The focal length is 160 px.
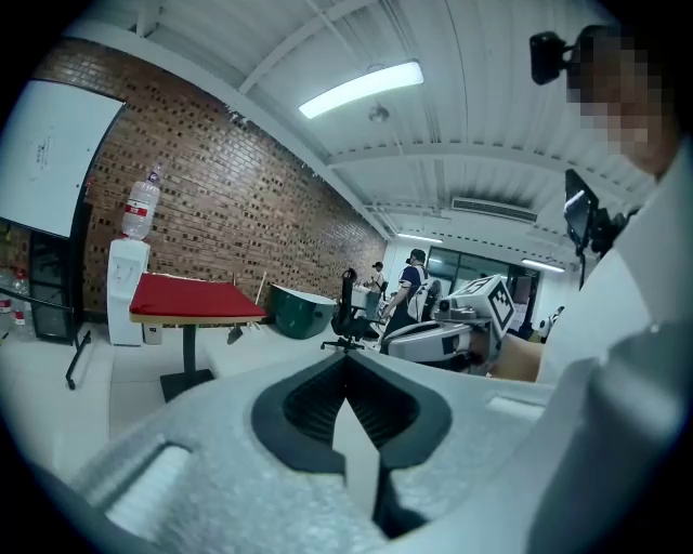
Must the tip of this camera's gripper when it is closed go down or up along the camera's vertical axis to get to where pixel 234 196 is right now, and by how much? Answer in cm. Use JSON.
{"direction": "up", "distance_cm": 90.2}

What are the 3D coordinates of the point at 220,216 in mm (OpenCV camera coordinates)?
(-1363, -599, 1471)

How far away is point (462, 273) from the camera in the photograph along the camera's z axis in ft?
14.230

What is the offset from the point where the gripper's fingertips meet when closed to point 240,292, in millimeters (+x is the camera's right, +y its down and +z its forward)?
(-722, 87, 887)

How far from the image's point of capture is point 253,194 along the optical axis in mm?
1710

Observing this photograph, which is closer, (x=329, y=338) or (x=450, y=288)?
(x=329, y=338)

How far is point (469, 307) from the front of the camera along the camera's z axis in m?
0.188

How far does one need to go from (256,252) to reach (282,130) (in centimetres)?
168.8

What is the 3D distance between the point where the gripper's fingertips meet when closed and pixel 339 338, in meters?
2.477

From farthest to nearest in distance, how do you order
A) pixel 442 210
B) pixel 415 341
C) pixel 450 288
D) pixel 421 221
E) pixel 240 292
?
pixel 450 288, pixel 421 221, pixel 442 210, pixel 240 292, pixel 415 341

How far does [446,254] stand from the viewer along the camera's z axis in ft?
15.090

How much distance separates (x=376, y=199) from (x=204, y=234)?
3.445 meters

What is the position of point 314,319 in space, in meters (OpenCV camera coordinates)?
(-0.436, 0.654, 2.173)

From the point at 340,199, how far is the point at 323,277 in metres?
1.560

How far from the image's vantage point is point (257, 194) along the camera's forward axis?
1.740 metres

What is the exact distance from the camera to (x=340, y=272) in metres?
3.589

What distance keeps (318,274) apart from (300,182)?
1.611 metres

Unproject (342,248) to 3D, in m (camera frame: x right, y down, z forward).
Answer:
(-0.079, -0.508, 3.454)

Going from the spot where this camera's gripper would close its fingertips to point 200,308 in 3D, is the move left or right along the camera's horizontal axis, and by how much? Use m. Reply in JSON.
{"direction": "left", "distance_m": 0.652}

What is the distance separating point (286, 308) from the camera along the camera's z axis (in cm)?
204.9

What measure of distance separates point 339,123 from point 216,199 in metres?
1.811

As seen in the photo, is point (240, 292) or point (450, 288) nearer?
point (240, 292)

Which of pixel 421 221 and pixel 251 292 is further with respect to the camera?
pixel 421 221

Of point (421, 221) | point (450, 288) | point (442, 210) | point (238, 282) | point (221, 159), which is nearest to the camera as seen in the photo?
point (221, 159)

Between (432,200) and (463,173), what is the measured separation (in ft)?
3.379

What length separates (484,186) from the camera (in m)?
1.954

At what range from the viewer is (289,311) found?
2.043m
